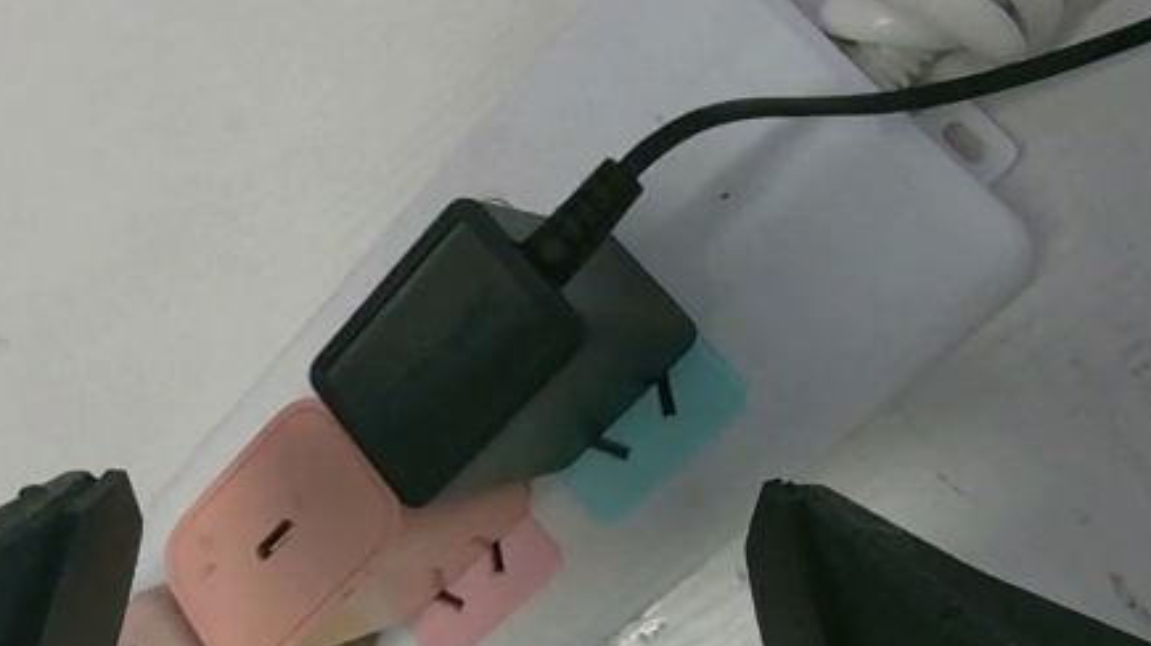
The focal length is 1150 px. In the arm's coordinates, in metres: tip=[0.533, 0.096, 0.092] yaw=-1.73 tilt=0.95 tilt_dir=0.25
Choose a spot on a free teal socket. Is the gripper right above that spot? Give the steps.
Free teal socket: at (683, 411)
Going straight down, the gripper lands at: (444, 497)
Offset right in the picture ≈ 0.018 m
Offset up in the picture ≈ 0.008 m
Picture right, in the arm's axes = (cos(yaw), sin(yaw)) = (cos(-1.73), sin(-1.73)) = (-0.159, -0.987)
Picture up, in the arm's axes = (-sin(yaw), cos(yaw)) = (0.987, -0.159)
Move = offset right × picture right + offset up × picture up = 0.018 × (-0.159, -0.987) + 0.008 × (0.987, -0.159) = (0.005, -0.019) m
New position = tip + move = (0.533, 0.096) + (0.005, -0.019) = (0.538, 0.077) m
Length of the move = √(0.005² + (-0.019)²) = 0.01965 m
Lined up (within 0.02 m)? 0.01965 < 0.02, so yes
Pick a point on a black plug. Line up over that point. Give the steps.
Black plug: at (514, 334)
Going straight down, the gripper lands at: (444, 497)
Offset right in the picture ≈ 0.011 m
Offset up in the picture ≈ 0.021 m
Picture right, in the arm's axes = (cos(yaw), sin(yaw)) = (cos(-1.73), sin(-1.73)) = (-0.159, -0.987)
Picture up, in the arm's axes = (-sin(yaw), cos(yaw)) = (0.987, -0.159)
Move = offset right × picture right + offset up × picture up = 0.011 × (-0.159, -0.987) + 0.021 × (0.987, -0.159) = (0.019, -0.014) m
New position = tip + move = (0.533, 0.096) + (0.019, -0.014) = (0.552, 0.082) m
Length of the move = √(0.019² + (-0.014)²) = 0.024 m
Already lined up (within 0.02 m)? 0.024 ≥ 0.02, so no
